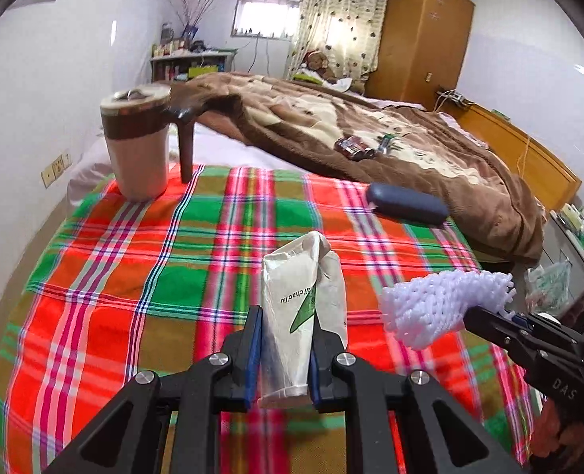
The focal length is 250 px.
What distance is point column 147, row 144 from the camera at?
About 217 mm
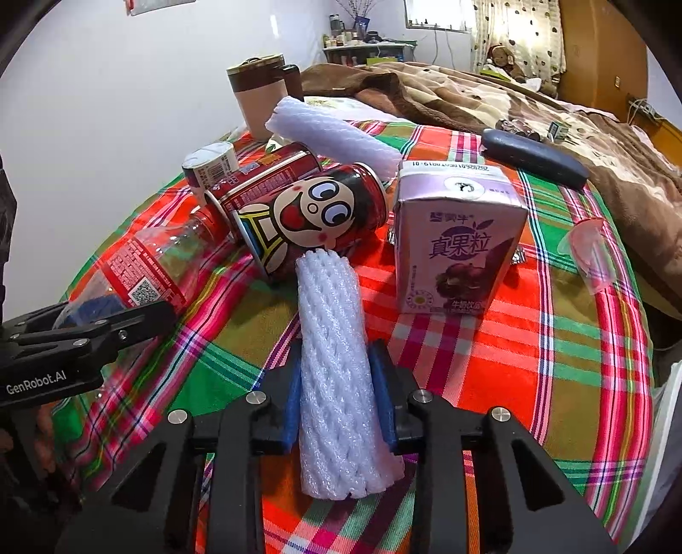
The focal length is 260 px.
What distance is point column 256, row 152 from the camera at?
About 319 mm
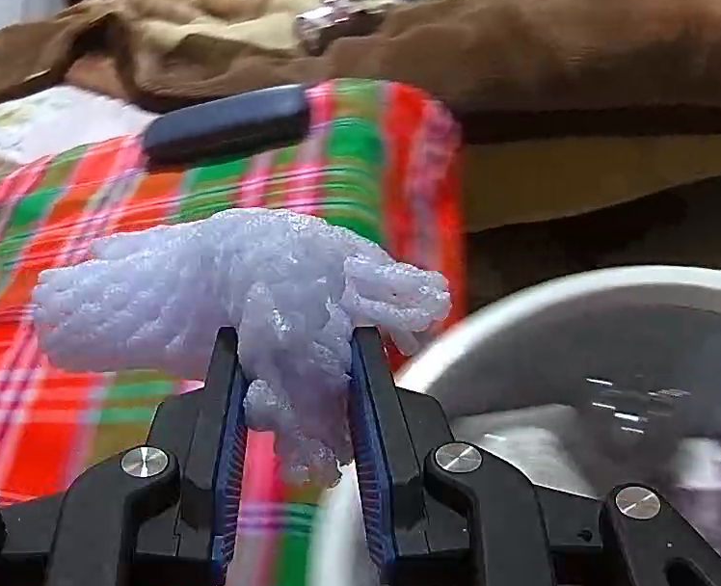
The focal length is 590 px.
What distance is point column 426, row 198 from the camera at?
About 475 mm
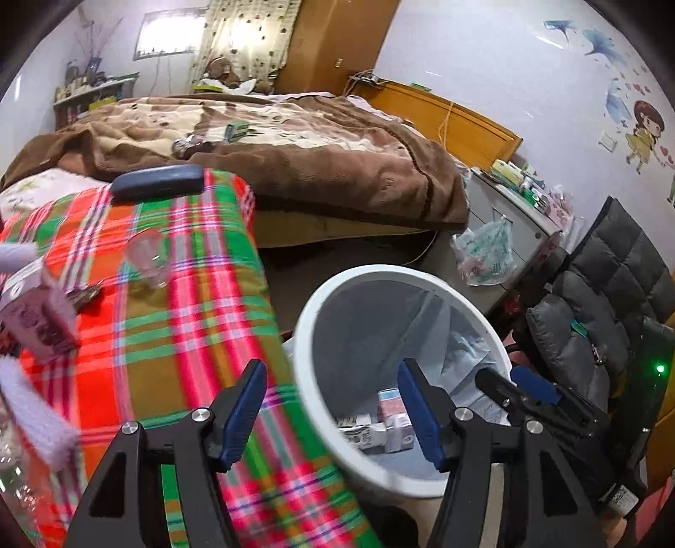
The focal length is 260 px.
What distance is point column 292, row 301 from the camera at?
About 833 mm
